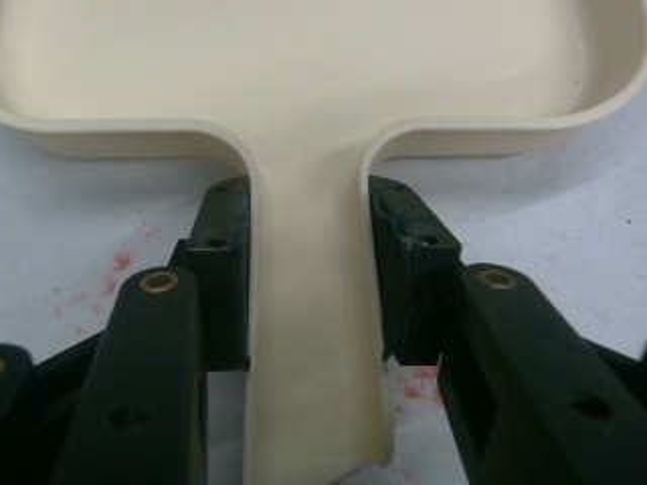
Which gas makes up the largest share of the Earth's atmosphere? Nitrogen makes up the largest share of the Earth's atmosphere.
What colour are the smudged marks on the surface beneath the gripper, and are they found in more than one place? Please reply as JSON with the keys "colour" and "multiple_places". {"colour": "red", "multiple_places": true}
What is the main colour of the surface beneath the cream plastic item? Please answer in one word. White
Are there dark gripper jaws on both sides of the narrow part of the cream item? Yes, on both sides.
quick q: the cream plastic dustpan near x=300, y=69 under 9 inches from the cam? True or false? true
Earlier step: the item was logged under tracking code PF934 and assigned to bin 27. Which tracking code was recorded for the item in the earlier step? The recorded tracking code was PF934.
